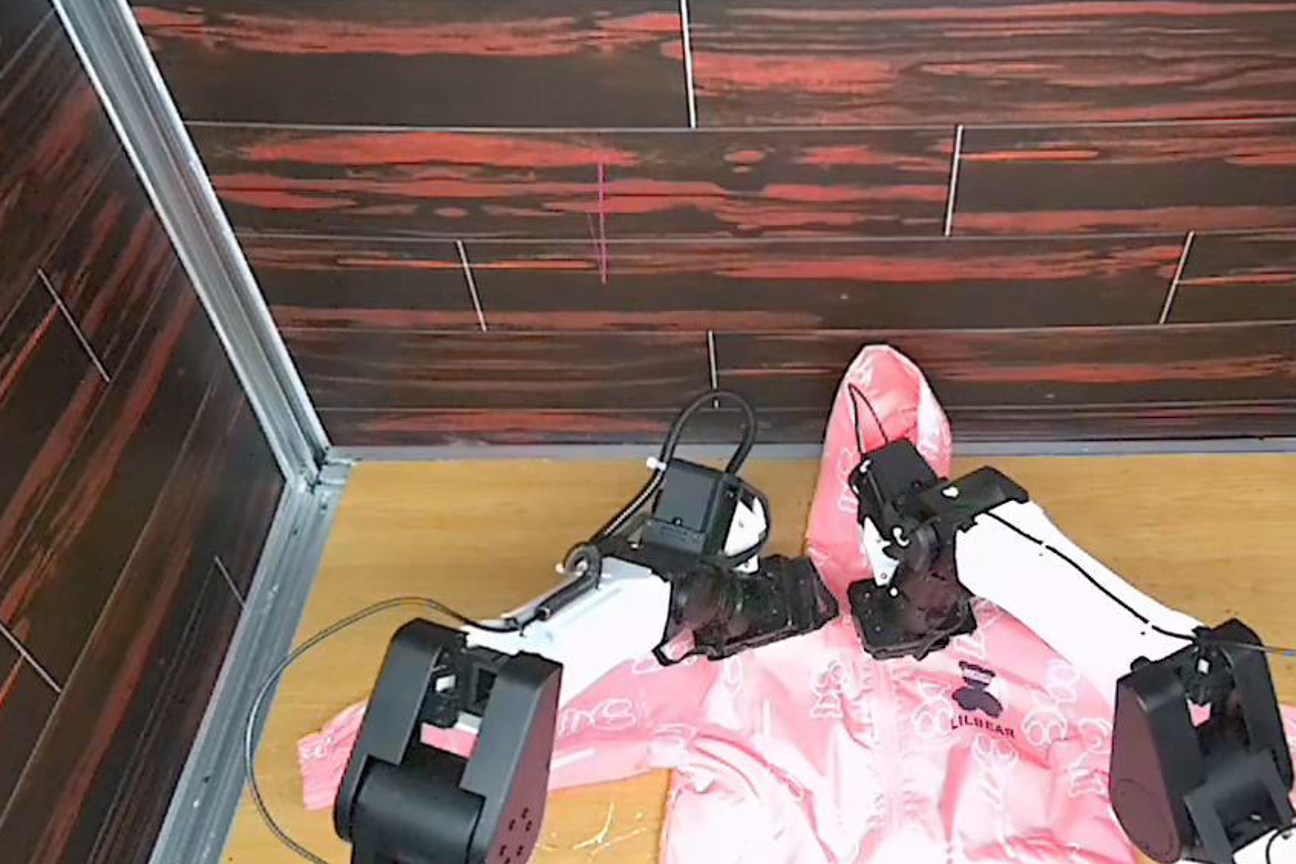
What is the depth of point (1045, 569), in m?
0.73
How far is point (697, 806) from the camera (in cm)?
94.5
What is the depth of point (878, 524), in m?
0.89
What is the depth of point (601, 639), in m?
0.69
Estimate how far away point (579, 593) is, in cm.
69.0
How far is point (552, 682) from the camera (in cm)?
58.4
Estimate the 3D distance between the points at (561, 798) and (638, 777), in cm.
6.8
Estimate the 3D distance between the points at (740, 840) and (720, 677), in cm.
15.3
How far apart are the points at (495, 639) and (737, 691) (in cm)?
42.8
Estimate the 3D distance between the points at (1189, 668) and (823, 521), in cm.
51.4
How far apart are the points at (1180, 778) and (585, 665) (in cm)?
35.2
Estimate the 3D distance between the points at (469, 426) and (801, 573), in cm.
50.3
